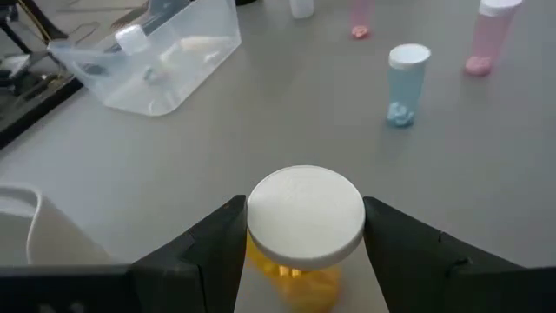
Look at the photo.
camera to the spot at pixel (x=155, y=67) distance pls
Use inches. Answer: The camera is 10.9 in from the spot at pixel (x=155, y=67).
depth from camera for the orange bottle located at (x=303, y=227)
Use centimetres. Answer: Maybe 9.3 cm.
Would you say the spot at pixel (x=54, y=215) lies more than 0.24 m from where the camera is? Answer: No.
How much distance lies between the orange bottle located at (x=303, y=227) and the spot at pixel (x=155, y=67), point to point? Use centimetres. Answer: They're about 25.2 cm apart.
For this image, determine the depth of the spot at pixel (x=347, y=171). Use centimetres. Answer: Estimated at 21.3 cm.
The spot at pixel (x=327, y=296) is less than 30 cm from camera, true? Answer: Yes.
